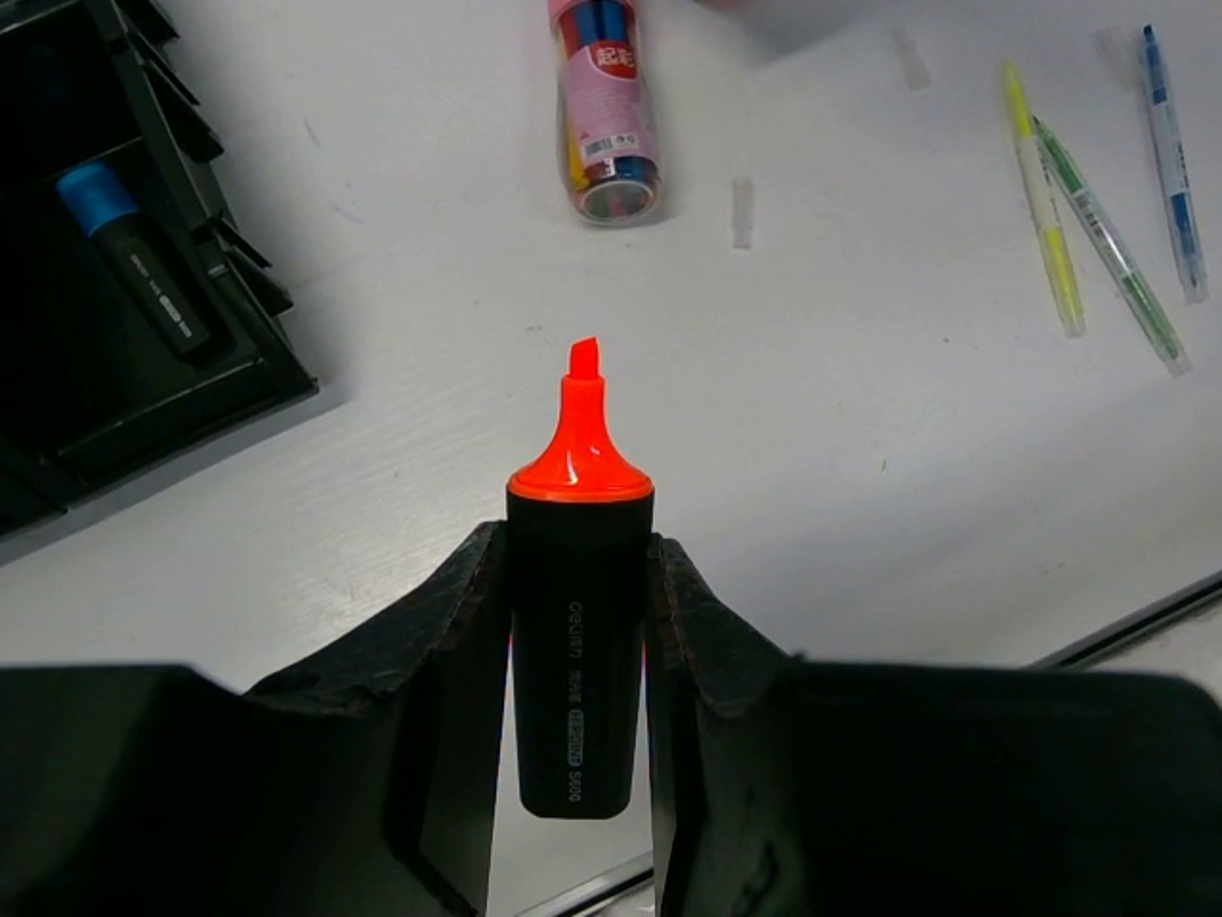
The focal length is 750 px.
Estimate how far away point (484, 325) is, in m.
0.36
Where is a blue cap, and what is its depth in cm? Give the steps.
Location: (90, 190)
Opposite edges: (70, 212), (119, 181)
Size in the image = √((119 - 70)² + (212 - 181)²) = 58 px
True size ≈ 2.6 cm
Depth = focal length × true size / size in the image = 750 × 2.6 / 58 = 33.6 cm
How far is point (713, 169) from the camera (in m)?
0.37
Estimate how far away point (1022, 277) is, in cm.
36.4
